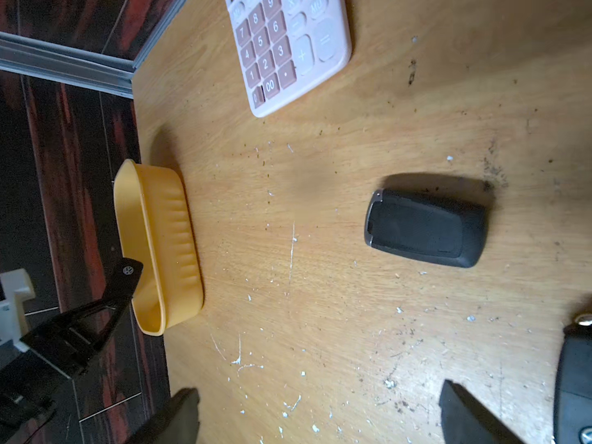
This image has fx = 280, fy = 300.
Q1. How long is the black key fob seen at (424,228), as best you can tell? Report lengths in m. Use a full sentence.
A1. Tip to tip, the black key fob seen at (424,228) measures about 0.072 m.

Q2. Which has more distance from the camera: the black key fob seen at (424,228) or the yellow storage box? Use a full sentence.
A2. Given the yellow storage box and the black key fob seen at (424,228), the farther one from the lens is the yellow storage box.

